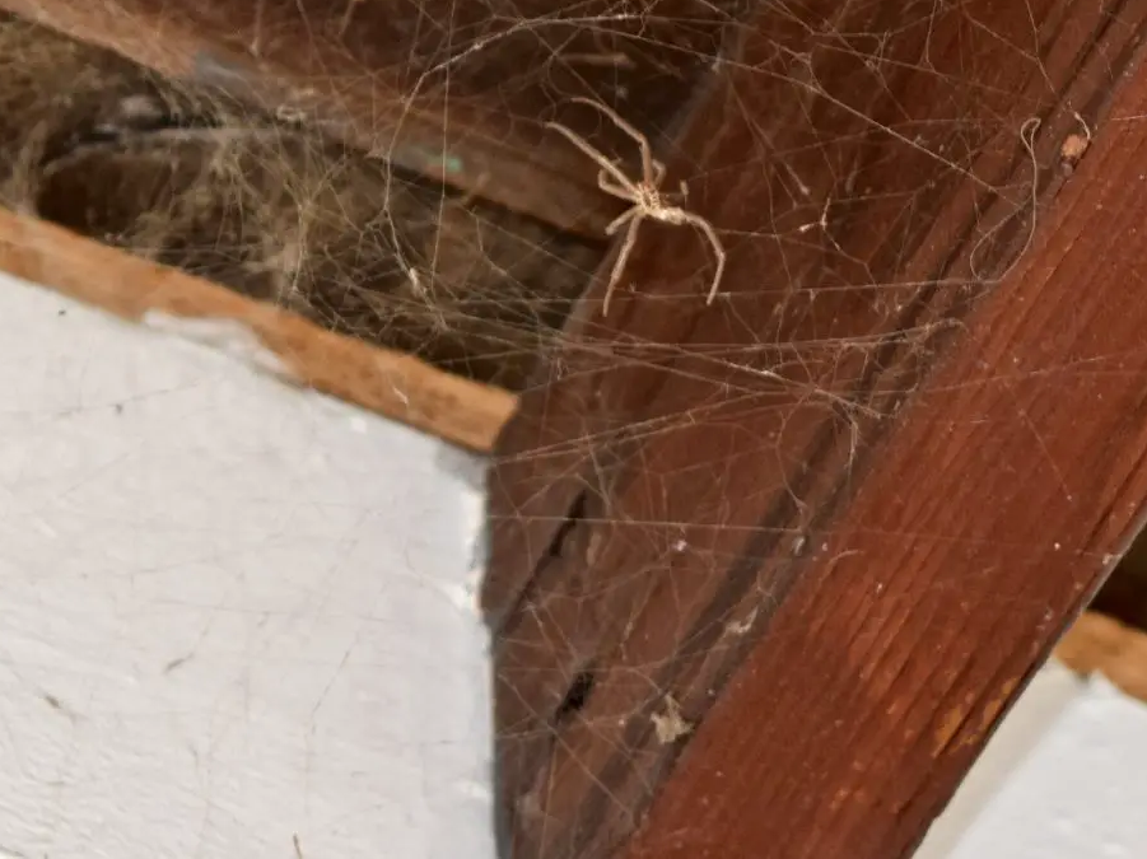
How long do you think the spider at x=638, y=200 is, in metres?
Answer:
Roughly 0.042 metres at its longest.
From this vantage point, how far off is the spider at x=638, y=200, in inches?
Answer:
Somewhere near 12.4 inches.
